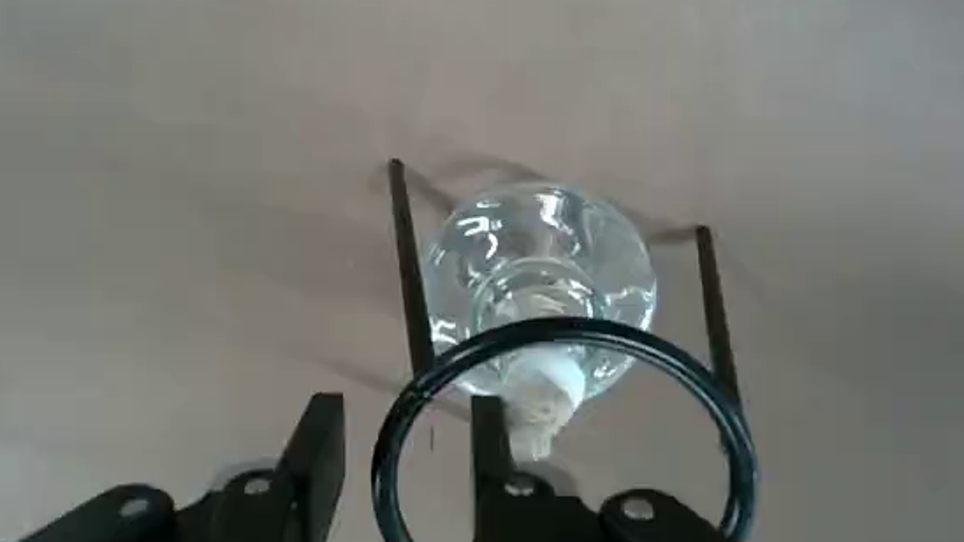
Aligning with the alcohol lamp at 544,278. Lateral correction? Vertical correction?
Right: 3.7cm, up: 2.4cm
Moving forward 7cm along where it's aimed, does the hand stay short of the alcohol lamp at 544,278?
No
